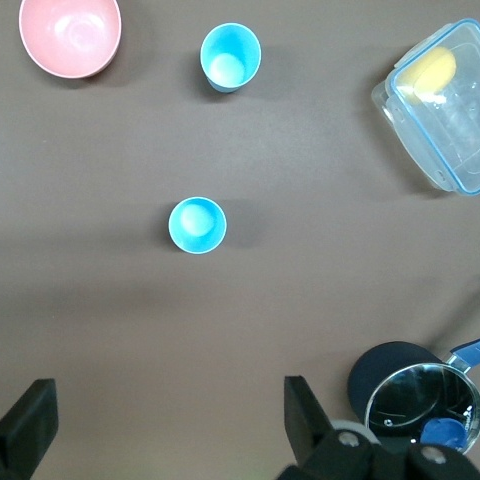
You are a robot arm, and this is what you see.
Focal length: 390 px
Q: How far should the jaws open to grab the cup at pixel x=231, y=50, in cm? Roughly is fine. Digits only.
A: 8
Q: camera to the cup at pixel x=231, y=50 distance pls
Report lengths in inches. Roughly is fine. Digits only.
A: 21
